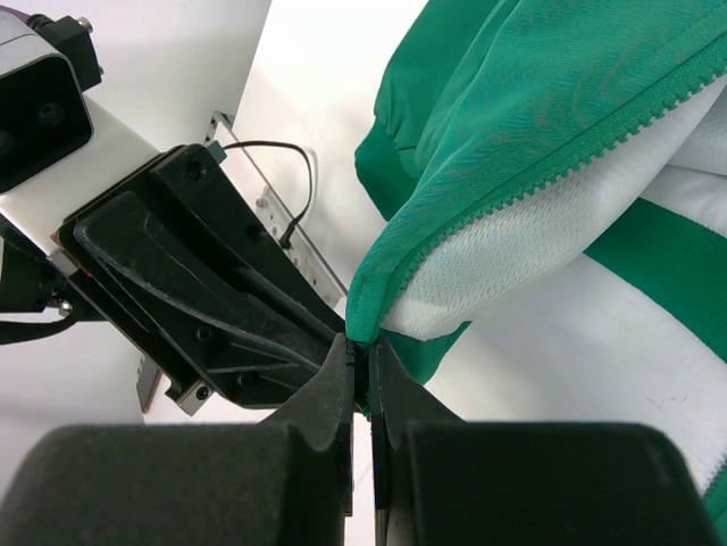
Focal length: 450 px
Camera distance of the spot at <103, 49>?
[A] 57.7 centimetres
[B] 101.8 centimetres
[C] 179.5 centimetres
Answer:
A
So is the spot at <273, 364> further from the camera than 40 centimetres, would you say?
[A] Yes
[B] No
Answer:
B
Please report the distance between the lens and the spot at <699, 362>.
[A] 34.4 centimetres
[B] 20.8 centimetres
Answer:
B
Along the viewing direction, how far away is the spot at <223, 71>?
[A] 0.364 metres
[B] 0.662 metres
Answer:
B
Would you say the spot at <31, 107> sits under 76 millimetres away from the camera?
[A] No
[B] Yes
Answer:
A
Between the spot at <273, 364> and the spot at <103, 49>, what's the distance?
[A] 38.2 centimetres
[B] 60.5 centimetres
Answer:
B
